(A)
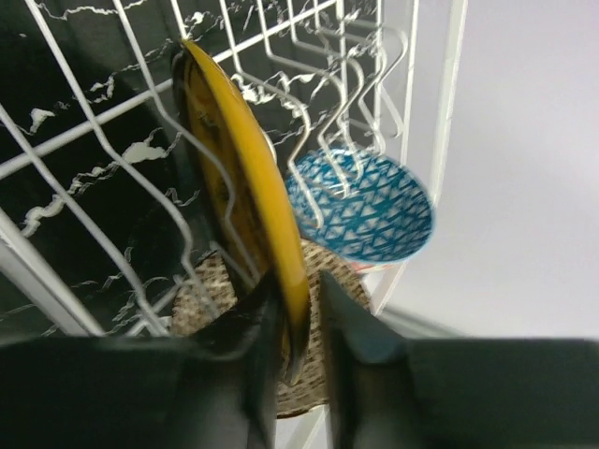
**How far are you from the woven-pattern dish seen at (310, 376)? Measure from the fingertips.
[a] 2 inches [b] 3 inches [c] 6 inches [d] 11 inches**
b

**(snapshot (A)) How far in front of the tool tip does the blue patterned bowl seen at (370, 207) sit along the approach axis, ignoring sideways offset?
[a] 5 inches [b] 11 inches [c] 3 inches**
a

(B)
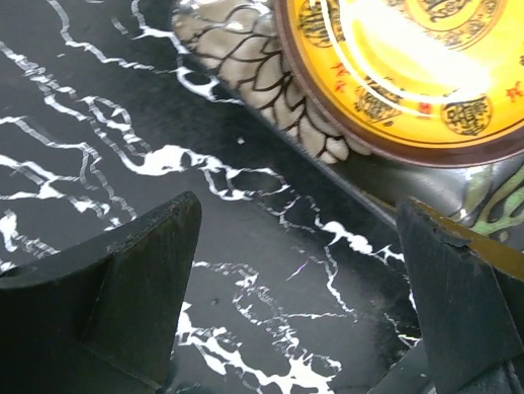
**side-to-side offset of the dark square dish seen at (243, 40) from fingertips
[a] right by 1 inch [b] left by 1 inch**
b

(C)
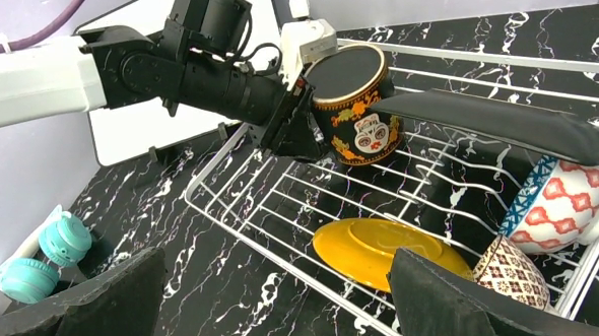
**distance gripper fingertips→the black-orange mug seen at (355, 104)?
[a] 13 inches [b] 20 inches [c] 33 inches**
a

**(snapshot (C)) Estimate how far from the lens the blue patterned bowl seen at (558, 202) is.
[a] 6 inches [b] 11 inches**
b

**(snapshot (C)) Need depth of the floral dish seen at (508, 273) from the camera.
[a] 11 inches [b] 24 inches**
a

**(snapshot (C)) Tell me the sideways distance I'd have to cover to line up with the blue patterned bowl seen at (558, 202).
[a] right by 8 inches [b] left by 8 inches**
a

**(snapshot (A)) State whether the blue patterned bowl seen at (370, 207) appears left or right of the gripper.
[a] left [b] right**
b

